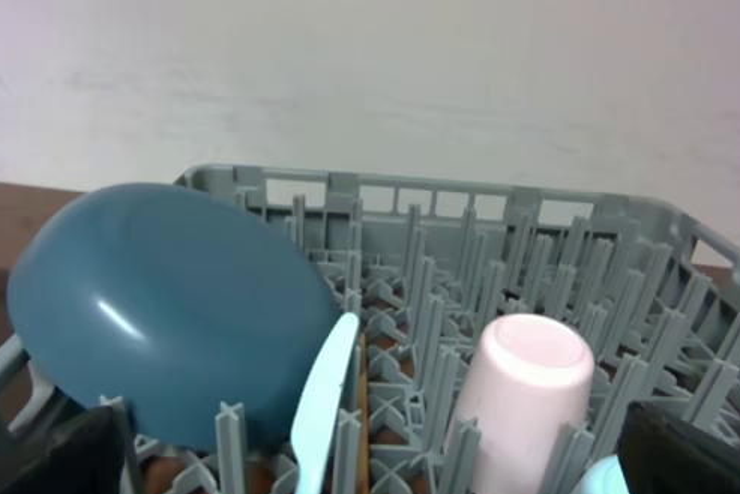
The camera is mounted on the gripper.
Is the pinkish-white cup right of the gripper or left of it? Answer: Right
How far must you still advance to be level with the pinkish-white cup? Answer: Around 116 mm
